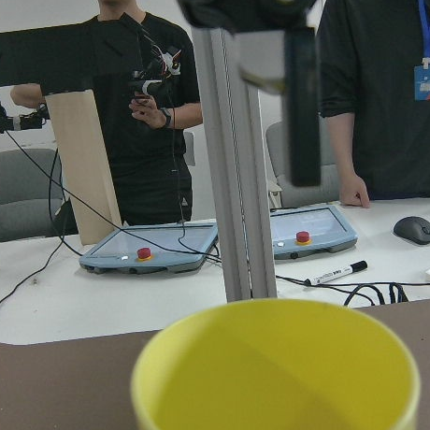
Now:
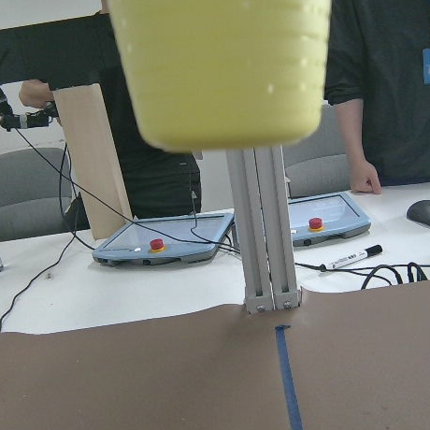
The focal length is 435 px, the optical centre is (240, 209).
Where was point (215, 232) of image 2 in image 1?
[203, 242]
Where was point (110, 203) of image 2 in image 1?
[99, 210]
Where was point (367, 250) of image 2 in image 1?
[352, 266]
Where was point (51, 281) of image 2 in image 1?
[37, 287]
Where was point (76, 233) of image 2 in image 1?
[64, 238]
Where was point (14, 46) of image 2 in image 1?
[7, 50]
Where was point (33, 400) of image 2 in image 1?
[9, 414]
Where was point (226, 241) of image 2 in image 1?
[214, 252]
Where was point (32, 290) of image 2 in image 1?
[17, 295]
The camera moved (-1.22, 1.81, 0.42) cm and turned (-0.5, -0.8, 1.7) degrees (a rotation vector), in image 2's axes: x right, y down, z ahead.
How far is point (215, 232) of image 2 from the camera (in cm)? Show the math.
Match in image 1: (203, 242)
Lens distortion: small
With the camera's turn undone = (203, 242) rotated by (0.5, 0.8, -1.7) degrees = (210, 239)
Disparity in y = 239 − 232 = 7 px, too small to triangulate
Estimated depth ≈ 101.6 cm
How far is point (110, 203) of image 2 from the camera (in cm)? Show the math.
Match in image 1: (99, 210)
Lens distortion: small
With the camera's turn undone = (99, 210) rotated by (0.5, 0.8, -1.7) degrees = (106, 210)
Disparity in y = 210 − 203 = 7 px, too small to triangulate
Estimated depth ≈ 115.5 cm
